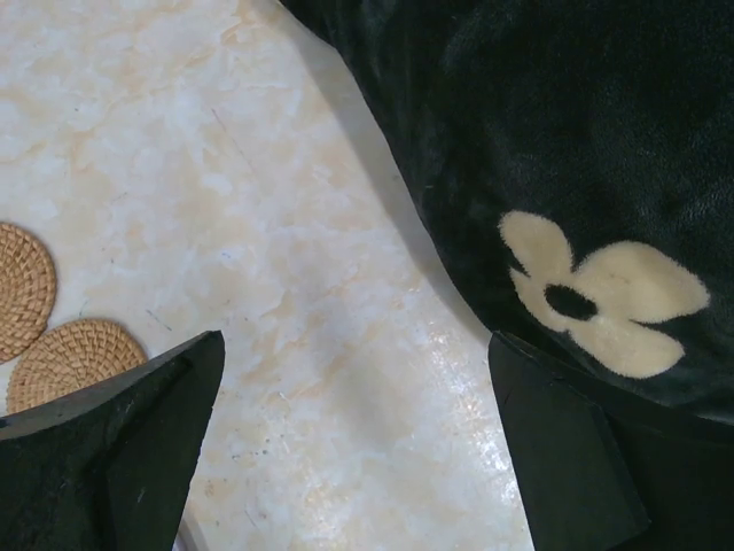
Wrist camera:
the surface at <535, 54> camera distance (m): 0.166
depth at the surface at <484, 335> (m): 0.324
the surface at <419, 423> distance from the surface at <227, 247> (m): 0.186
